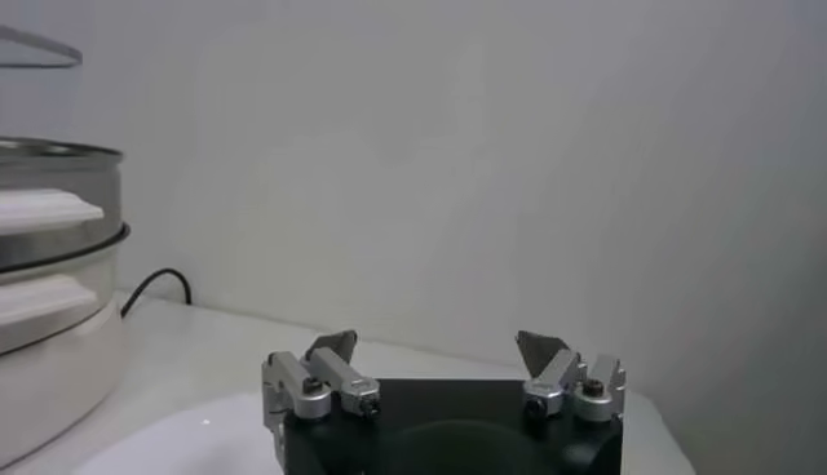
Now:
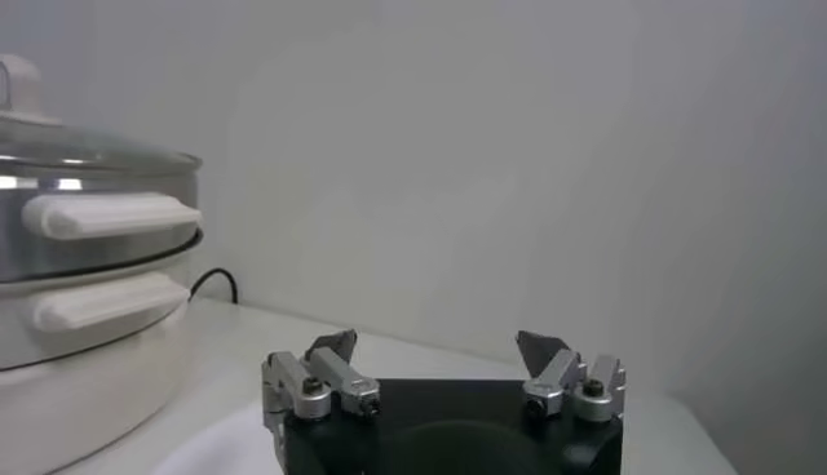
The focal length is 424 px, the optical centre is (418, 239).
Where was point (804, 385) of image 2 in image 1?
[764, 374]
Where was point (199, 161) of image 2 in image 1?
[121, 155]
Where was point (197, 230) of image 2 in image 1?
[123, 228]
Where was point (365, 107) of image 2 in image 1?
[314, 98]
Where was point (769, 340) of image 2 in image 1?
[729, 330]
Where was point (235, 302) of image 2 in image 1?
[189, 303]
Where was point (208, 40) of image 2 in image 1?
[151, 30]
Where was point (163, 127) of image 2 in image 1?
[108, 122]
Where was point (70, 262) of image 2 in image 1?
out of view
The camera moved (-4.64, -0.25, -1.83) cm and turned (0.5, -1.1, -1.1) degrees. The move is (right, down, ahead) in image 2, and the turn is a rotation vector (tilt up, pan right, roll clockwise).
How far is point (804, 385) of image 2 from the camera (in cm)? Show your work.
In image 1: (764, 374)
Lens distortion: small
Without the rotation = (764, 374) rotated by (-0.5, 1.1, 1.1) degrees = (776, 387)
Disparity in x = 776 − 804 = -28 px
Pixels from centre = 776 − 418 = 358 px
Depth = (focal length × move right − pixels from centre × move ahead) / disparity = (424 × (-4.64) − 358 × (-1.83)) / (-28) = (-1967.36 − (-655.14)) / (-28) = -1312.22 / (-28) = 46.9 cm
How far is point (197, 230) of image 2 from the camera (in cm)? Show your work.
In image 1: (123, 228)
Lens distortion: small
Without the rotation = (123, 228) rotated by (-0.5, 1.1, 1.1) degrees = (135, 226)
Disparity in x = 135 − 197 = -62 px
Pixels from centre = 135 − 418 = -283 px
Depth = (focal length × move right − pixels from centre × move ahead) / disparity = (424 × (-4.64) − (-283) × (-1.83)) / (-62) = (-1967.36 − 517.89) / (-62) = -2485.25 / (-62) = 40.1 cm
